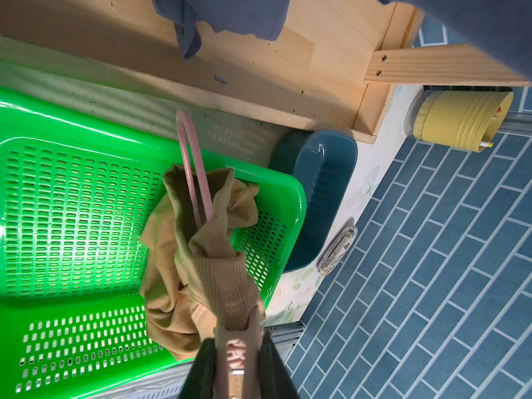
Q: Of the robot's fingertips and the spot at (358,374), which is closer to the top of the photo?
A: the robot's fingertips
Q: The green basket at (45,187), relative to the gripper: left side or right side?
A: left
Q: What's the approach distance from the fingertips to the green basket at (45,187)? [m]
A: 0.150 meters
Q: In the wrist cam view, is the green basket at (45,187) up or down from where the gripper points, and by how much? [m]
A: up: 0.009 meters
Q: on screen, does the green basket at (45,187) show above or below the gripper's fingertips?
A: above
